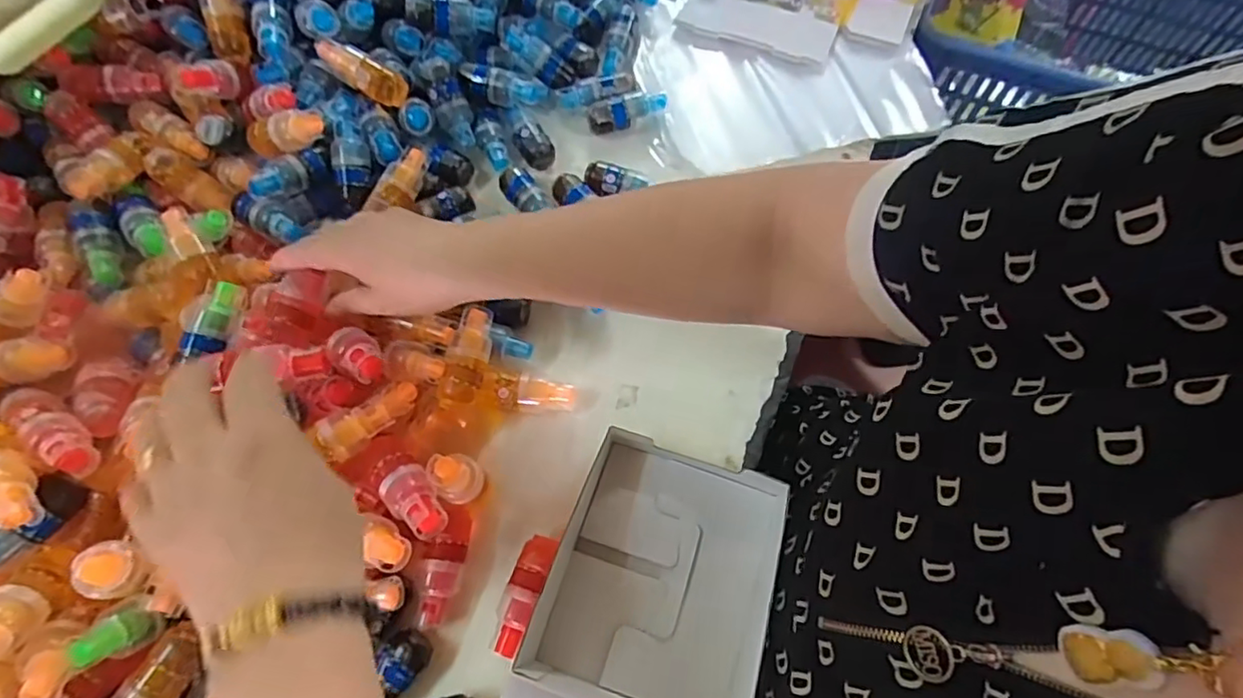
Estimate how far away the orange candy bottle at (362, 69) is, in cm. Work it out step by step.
Opposite edges: (314, 43), (407, 99)
Actual size ~ 9.5 cm
Size in the image = sqrt((407 - 314)**2 + (99 - 43)**2) = 109 px
Focal length ~ 610 px
Distance from the camera = focal length * actual size / size in the image = 610 * 9.5 / 109 = 53.2 cm
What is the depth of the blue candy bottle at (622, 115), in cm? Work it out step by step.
Opposite edges: (587, 120), (667, 101)
Actual size ~ 8.0 cm
Size in the image = sqrt((667 - 587)**2 + (120 - 101)**2) = 82 px
Distance from the camera = focal length * actual size / size in the image = 610 * 8.0 / 82 = 59.5 cm
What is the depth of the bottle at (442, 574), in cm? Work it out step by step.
Opposite edges: (457, 505), (426, 628)
Actual size ~ 8.9 cm
Size in the image = sqrt((457 - 426)**2 + (628 - 505)**2) = 127 px
Distance from the camera = focal length * actual size / size in the image = 610 * 8.9 / 127 = 42.7 cm
